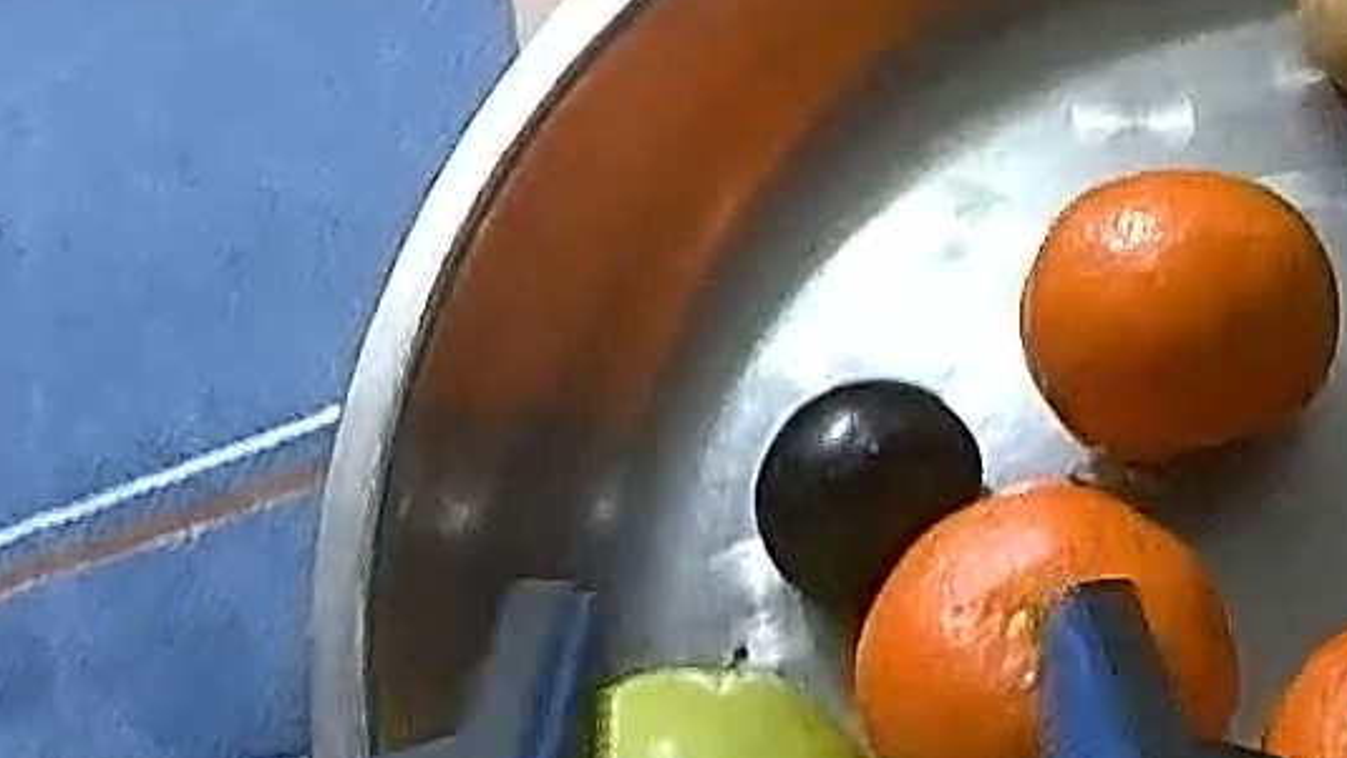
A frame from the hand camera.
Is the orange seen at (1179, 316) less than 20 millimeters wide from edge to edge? No.
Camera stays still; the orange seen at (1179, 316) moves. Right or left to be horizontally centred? Left.
